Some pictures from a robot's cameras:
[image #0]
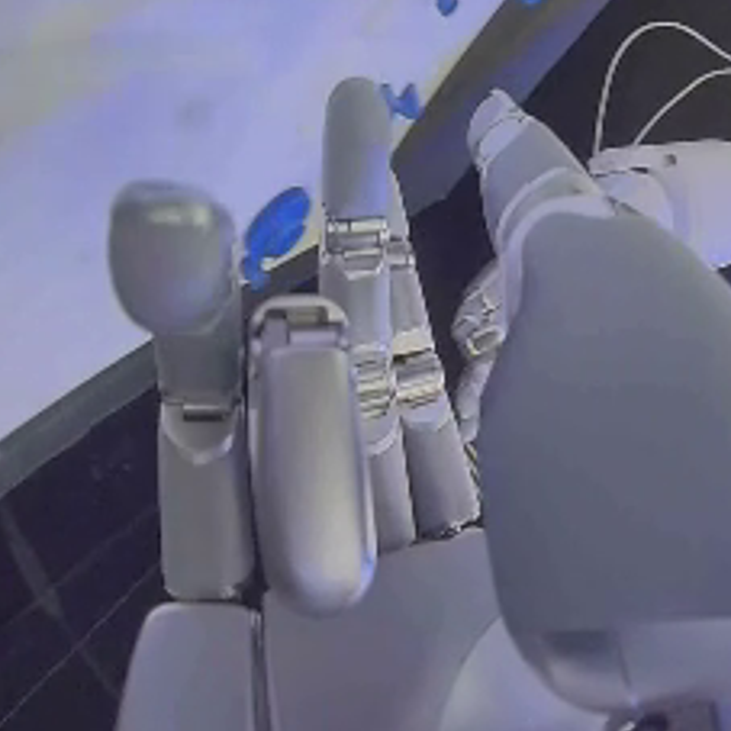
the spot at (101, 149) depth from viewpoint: 0.159 m
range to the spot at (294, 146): 0.274 m
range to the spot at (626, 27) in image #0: 0.526 m
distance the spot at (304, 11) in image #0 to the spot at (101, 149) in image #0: 0.103 m
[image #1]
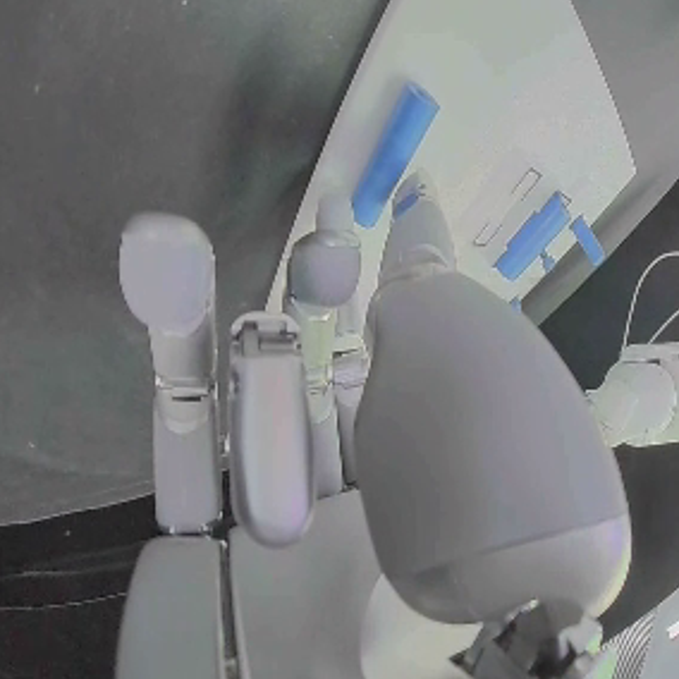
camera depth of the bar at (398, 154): 0.107 m
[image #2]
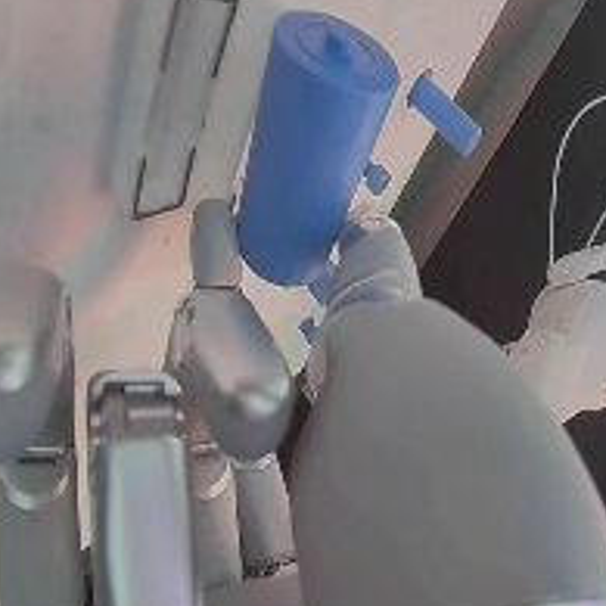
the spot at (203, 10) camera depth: 0.092 m
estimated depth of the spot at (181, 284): 0.181 m
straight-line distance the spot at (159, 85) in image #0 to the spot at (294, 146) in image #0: 0.127 m
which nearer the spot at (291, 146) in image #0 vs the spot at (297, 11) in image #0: The spot at (297, 11) in image #0
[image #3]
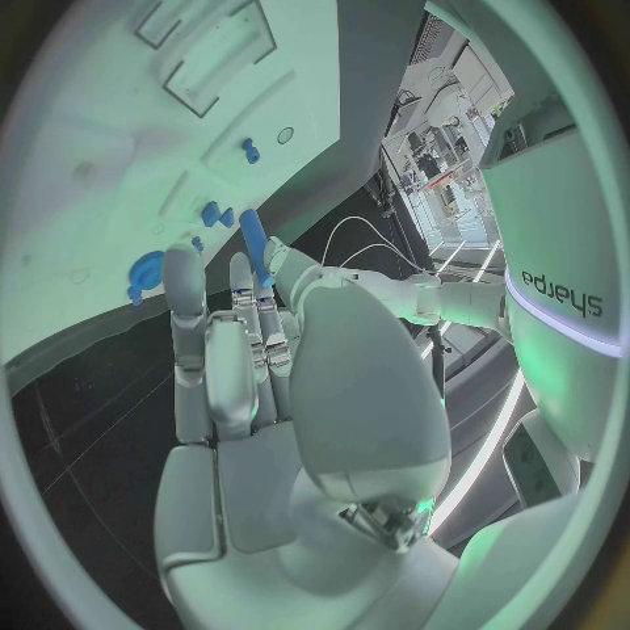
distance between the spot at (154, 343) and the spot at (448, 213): 3.662 m
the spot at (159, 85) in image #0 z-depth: 0.156 m
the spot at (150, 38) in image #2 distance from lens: 0.090 m
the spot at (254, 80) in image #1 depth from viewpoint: 0.086 m
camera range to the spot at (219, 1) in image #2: 0.093 m
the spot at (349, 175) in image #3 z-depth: 0.428 m
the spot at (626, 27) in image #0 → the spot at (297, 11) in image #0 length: 0.657 m
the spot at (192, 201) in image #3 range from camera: 0.163 m
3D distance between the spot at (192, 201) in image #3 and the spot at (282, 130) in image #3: 0.124 m
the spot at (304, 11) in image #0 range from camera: 0.176 m
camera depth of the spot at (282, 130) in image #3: 0.160 m
